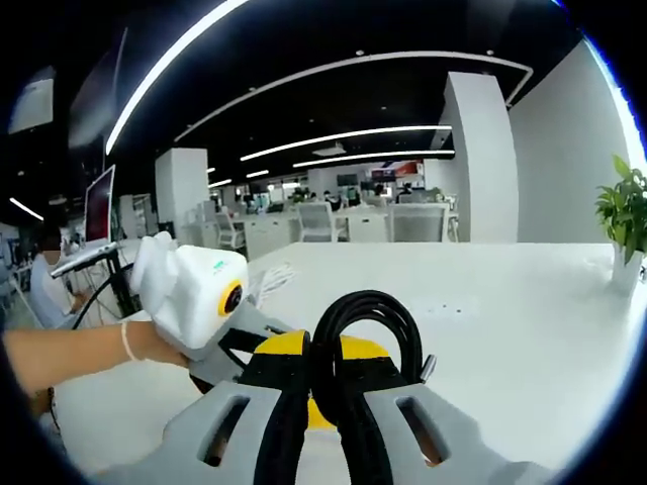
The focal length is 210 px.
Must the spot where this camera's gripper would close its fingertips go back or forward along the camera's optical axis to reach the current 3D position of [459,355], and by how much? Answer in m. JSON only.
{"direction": "forward", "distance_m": 0.101}

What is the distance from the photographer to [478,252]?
662 mm

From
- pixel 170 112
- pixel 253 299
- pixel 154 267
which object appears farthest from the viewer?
pixel 170 112

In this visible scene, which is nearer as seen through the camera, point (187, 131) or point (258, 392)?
point (258, 392)

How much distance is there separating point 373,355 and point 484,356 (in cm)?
26.9

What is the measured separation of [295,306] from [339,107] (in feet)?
12.843

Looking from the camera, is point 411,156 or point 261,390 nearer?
point 261,390

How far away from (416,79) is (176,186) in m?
4.873

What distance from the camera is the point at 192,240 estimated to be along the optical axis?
394.7 centimetres

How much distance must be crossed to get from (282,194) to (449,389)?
495.2cm

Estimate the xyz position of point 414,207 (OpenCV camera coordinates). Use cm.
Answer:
(65.8, -24.5, 140.8)

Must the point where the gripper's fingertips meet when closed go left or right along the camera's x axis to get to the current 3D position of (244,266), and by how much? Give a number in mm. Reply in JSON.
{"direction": "left", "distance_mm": 65}

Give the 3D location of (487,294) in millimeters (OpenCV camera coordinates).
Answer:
(375, 119, 368)

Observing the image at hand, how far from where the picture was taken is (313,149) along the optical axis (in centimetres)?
476.2

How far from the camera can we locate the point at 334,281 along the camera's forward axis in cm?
57.0

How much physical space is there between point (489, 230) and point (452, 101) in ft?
5.841

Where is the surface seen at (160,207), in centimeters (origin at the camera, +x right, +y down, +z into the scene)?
(-377.1, -80.1, 388.4)

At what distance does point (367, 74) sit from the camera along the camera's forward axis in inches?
89.40

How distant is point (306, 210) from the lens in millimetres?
2441

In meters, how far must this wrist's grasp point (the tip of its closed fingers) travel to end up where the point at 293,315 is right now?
0.302

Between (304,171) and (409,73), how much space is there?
3.257 metres

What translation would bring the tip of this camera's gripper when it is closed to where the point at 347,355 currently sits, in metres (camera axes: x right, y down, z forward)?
(0.000, -0.004, -0.041)

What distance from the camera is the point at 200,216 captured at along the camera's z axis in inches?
144.41

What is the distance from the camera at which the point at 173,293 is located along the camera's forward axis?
111mm

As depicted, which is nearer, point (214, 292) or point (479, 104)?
point (214, 292)

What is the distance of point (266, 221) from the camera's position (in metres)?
2.780

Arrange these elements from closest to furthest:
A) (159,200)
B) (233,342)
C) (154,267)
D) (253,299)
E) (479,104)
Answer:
1. (154,267)
2. (233,342)
3. (253,299)
4. (479,104)
5. (159,200)
